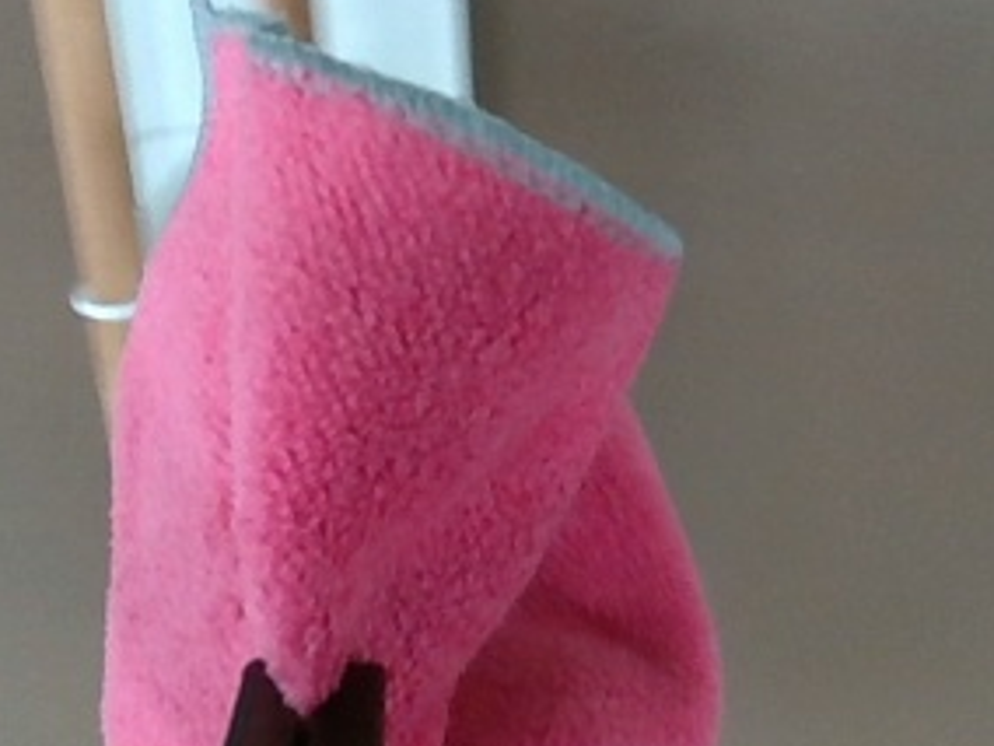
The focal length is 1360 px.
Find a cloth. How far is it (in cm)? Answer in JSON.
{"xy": [379, 453], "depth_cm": 16.0}
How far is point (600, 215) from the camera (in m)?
0.171
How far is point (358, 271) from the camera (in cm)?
16.4
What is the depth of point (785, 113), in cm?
40.6
